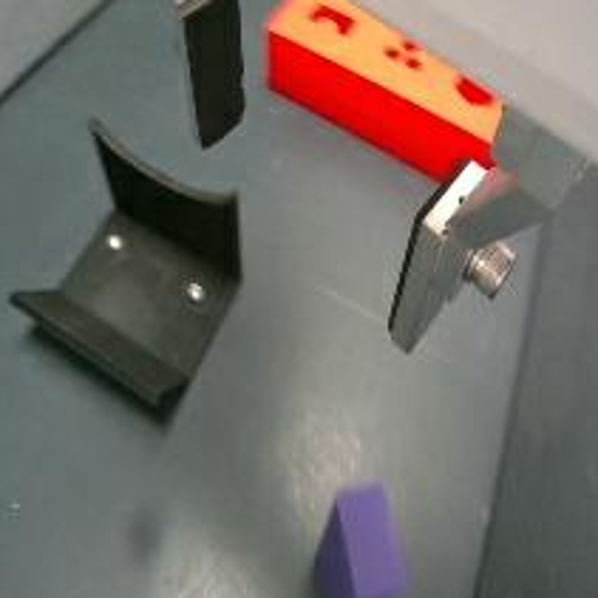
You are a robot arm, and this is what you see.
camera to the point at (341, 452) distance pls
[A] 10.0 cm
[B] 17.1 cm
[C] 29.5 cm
[C] 29.5 cm
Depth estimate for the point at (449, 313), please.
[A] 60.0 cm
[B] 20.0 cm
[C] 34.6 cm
[C] 34.6 cm
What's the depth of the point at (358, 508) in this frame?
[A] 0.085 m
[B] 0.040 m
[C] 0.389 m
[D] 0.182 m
[D] 0.182 m
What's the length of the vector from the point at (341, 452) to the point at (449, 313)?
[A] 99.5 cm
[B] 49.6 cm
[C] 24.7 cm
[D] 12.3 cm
[D] 12.3 cm
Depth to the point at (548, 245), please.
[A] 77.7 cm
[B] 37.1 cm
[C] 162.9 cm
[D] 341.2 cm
[B] 37.1 cm
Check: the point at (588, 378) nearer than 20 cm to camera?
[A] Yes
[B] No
[B] No
